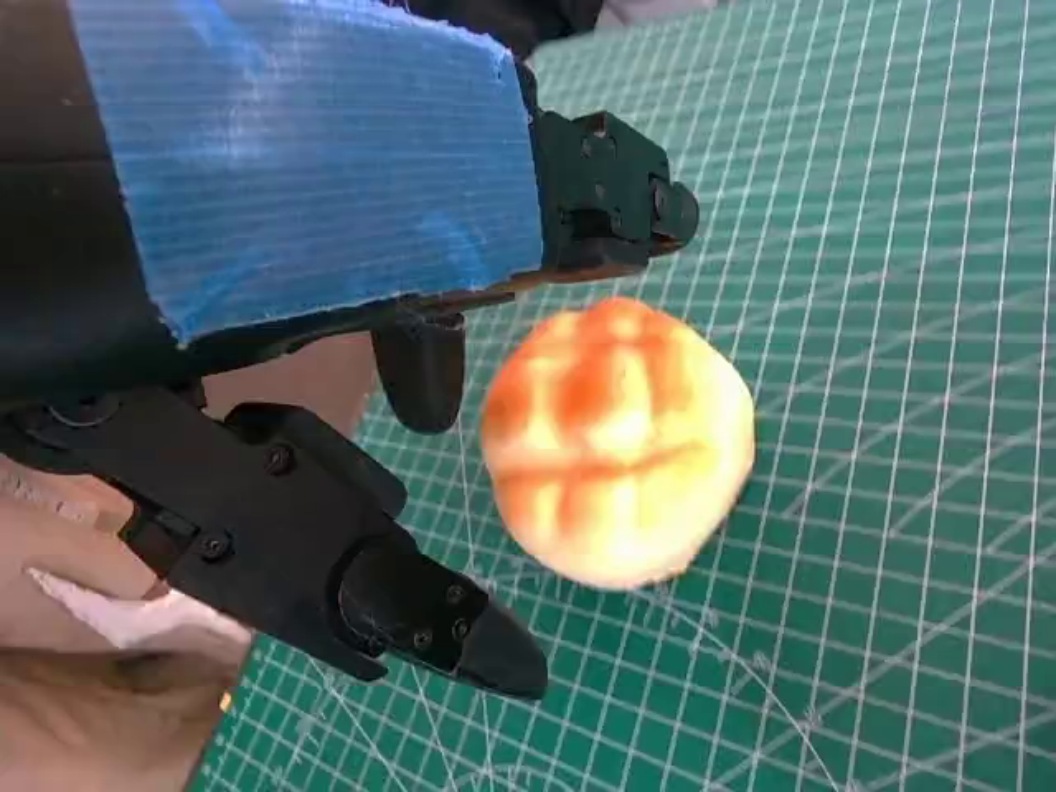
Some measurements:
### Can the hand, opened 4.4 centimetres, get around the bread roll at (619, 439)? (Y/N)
N

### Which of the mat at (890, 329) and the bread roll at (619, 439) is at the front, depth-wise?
The bread roll

